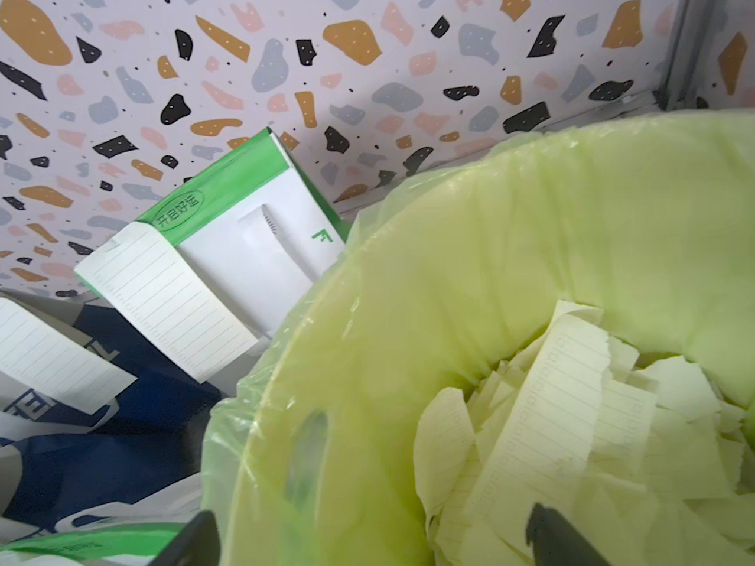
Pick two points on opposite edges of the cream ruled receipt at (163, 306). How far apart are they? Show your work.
Physical span ≈ 6.8 cm
Edges: (140, 330), (196, 274)
Apparent span = √((196 − 140)² + (330 − 274)²) = 79 px
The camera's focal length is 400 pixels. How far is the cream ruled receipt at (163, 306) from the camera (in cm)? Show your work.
Depth = focal length × physical span ÷ apparent span = 400 × 6.8 ÷ 79 = 34.4 cm
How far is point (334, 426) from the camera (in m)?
0.19
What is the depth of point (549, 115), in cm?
51.2
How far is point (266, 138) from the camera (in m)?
0.29
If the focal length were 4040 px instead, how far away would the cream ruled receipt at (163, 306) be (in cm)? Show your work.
Depth = focal length × physical span ÷ apparent span = 4040 × 6.8 ÷ 79 = 347.7 cm
